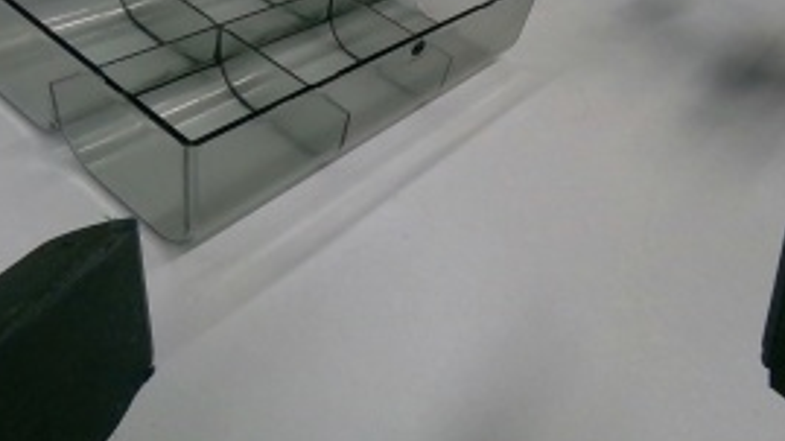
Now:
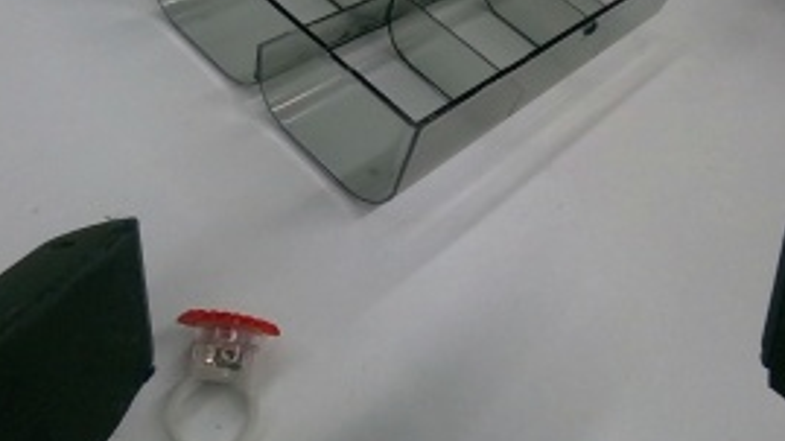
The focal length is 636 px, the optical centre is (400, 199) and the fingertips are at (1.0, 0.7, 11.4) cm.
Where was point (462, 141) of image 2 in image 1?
[293, 173]
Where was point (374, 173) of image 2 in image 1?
[178, 210]
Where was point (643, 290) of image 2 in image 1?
[493, 317]
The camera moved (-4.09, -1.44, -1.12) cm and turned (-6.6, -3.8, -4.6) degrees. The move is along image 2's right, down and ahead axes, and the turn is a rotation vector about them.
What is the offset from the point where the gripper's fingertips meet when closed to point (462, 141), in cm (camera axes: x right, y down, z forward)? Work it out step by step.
Same point in image 1: (293, 173)
Lens distortion: small
Corrected for the turn = (293, 173) rotated by (6.6, 3.8, 4.6) degrees = (340, 93)
Disparity in x = 340 - 462 = -122 px
Pixels from centre = 340 - 400 = -60 px
Depth = (focal length · move right - pixels from centre · move ahead) / disparity = (636 · (-4.09) - (-60) · (-1.12)) / (-122) = (-2601.24 - 67.2) / (-122) = -2668.44 / (-122) = 21.9 cm
Right of the camera = (x - centre x) · depth / focal length = (462 - 400) · 21.9 / 636 = 2.1 cm
Down from the camera = (y - centre y) · depth / focal length = (141 - 199) · 21.9 / 636 = -2.0 cm
Offset = (right, down, depth) - fingertips = (2.1, -2.0, 21.9) - (1.0, 0.7, 11.4) = (1.1, -2.7, 10.5) cm
Is that point where the fingertips would close? no
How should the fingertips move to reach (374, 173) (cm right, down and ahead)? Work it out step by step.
Same point in image 1: (178, 210)
Lens distortion: small
Corrected for the turn = (178, 210) rotated by (6.6, 3.8, 4.6) degrees = (226, 121)
Disparity in x = 226 - 374 = -148 px
Pixels from centre = 226 - 400 = -174 px
Depth = (focal length · move right - pixels from centre · move ahead) / disparity = (636 · (-4.09) - (-174) · (-1.12)) / (-148) = (-2601.24 - 194.88) / (-148) = -2796.12 / (-148) = 18.9 cm
Right of the camera = (x - centre x) · depth / focal length = (374 - 400) · 18.9 / 636 = -0.8 cm
Down from the camera = (y - centre y) · depth / focal length = (173 - 199) · 18.9 / 636 = -0.8 cm
Offset = (right, down, depth) - fingertips = (-0.8, -0.8, 18.9) - (1.0, 0.7, 11.4) = (-1.8, -1.5, 7.5) cm
Is that point where the fingertips would close? no
